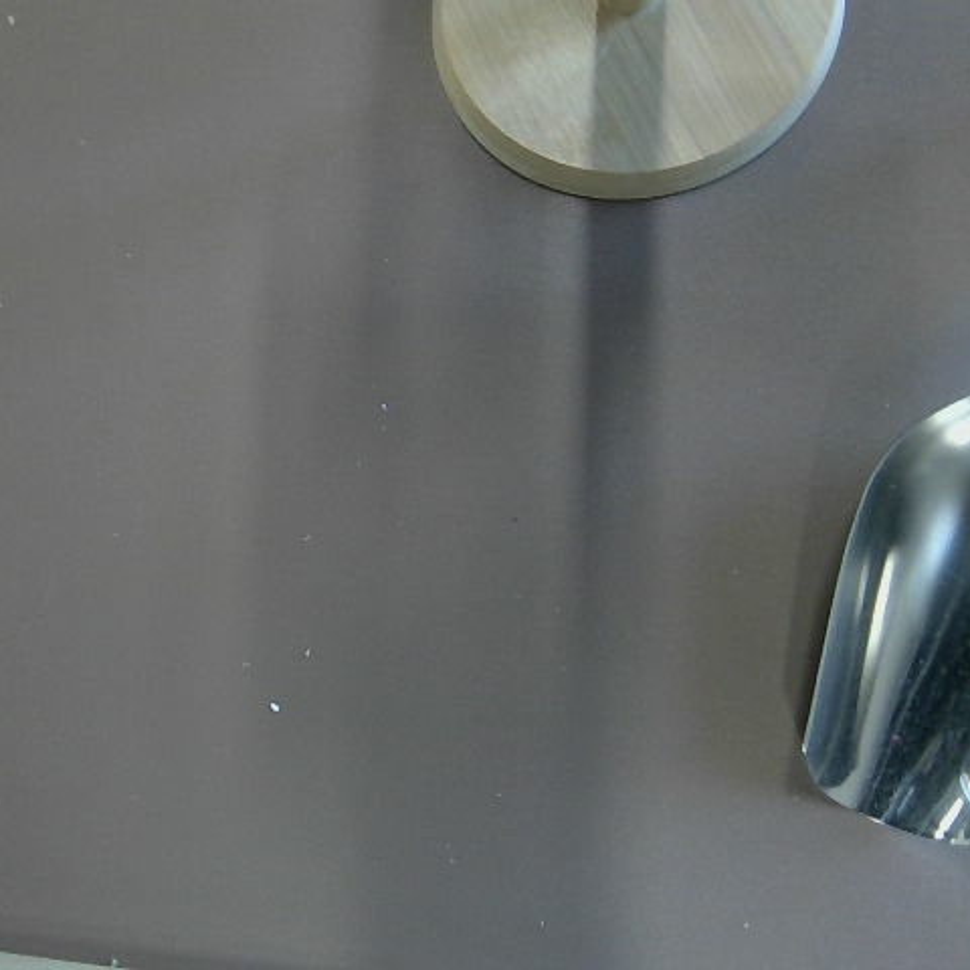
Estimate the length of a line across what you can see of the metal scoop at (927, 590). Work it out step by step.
Physical span ≈ 13.0 cm
Edges: (927, 419), (927, 835)
Apparent span = 835 − 419 = 416 px
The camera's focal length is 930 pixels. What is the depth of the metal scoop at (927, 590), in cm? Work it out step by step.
Depth = focal length × physical span ÷ apparent span = 930 × 13.0 ÷ 416 = 29.1 cm
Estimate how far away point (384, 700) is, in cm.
34.2
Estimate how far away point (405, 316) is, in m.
0.359
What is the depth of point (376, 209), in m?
0.366
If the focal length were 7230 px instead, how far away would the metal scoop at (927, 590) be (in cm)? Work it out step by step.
Depth = focal length × physical span ÷ apparent span = 7230 × 13.0 ÷ 416 = 225.9 cm
